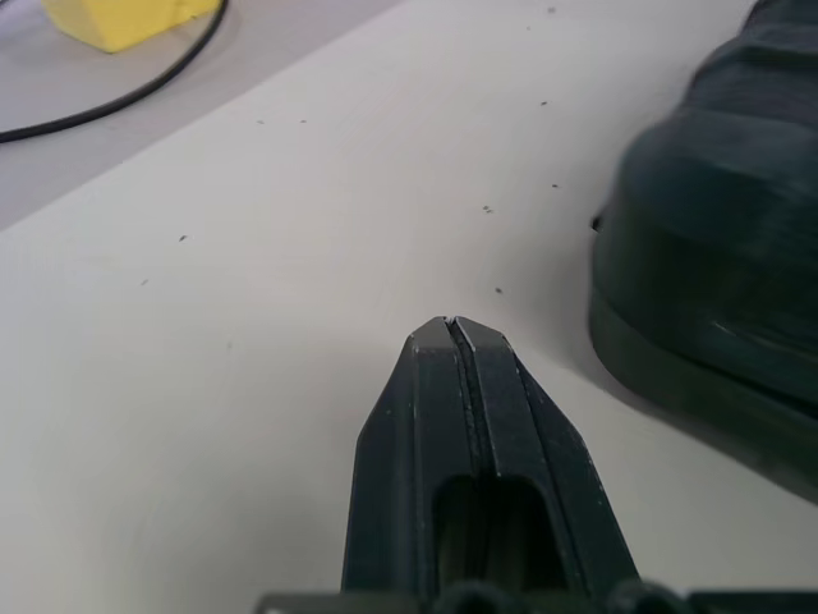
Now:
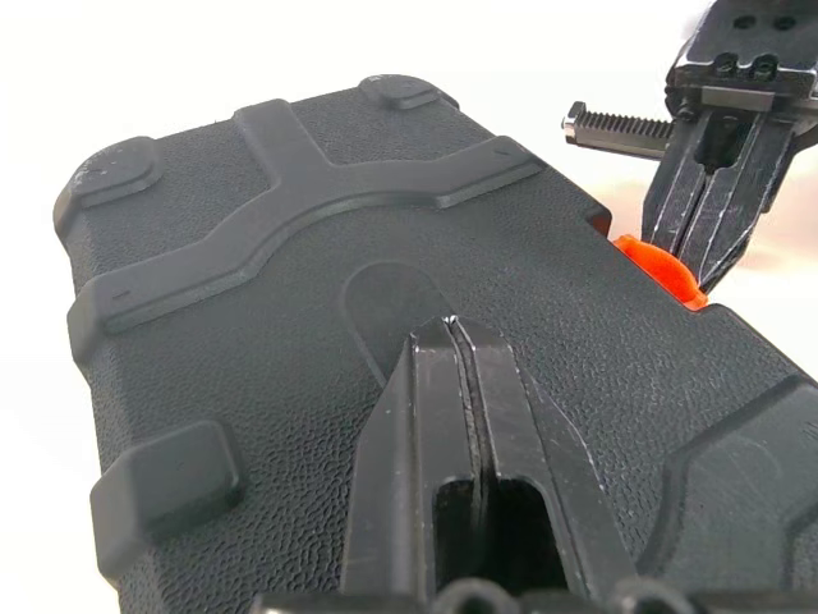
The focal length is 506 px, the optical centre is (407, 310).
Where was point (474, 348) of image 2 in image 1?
moved
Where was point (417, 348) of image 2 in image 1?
moved
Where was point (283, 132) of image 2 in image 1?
out of view
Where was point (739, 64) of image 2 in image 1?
out of view
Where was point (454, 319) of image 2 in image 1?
moved
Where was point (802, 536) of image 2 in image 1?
out of view
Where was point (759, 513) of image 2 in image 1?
out of view
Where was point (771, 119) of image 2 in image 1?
out of view
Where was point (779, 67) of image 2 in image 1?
out of view
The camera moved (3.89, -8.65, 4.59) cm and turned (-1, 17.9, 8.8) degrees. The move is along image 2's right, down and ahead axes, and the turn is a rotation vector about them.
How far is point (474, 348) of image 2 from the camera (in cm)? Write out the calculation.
Same point in image 1: it moved, so can't triangulate
Depth by eye: about 8.2 cm
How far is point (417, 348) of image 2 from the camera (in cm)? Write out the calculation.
Same point in image 1: it moved, so can't triangulate
Depth by eye: about 8.2 cm
